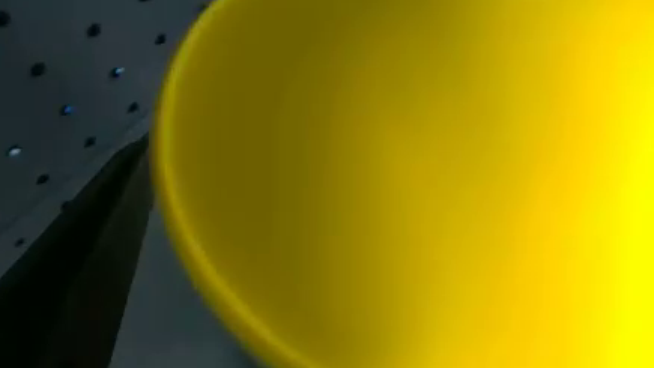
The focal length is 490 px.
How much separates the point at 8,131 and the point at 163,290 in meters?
0.105

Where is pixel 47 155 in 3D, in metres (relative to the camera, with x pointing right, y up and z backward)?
(-0.119, 0.012, -0.206)

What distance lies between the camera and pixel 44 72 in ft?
0.597

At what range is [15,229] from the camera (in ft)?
0.704

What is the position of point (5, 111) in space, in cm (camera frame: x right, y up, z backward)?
(-11.9, 2.7, -17.8)

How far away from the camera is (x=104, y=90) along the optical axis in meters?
0.211

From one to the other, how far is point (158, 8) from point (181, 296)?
0.453ft

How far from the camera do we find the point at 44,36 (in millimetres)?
173

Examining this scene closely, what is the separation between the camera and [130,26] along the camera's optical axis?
20.2 centimetres

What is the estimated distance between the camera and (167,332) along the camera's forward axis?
23.9 centimetres

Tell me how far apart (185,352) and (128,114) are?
11.7 cm

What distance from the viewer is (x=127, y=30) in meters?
0.202

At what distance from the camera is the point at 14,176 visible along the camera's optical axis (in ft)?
0.651

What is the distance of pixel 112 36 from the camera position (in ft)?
0.648

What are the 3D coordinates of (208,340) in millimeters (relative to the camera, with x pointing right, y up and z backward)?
(-58, -76, -239)
